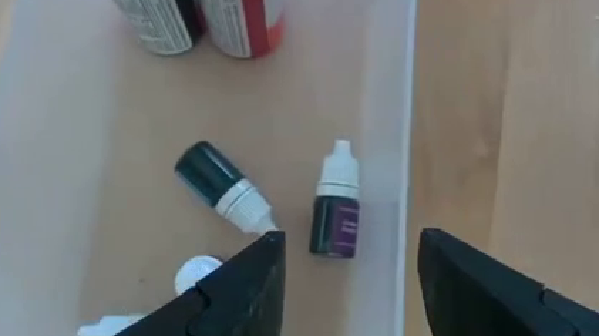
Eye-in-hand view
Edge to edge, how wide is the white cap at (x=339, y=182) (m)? 0.015
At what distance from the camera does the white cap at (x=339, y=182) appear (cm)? 19.0
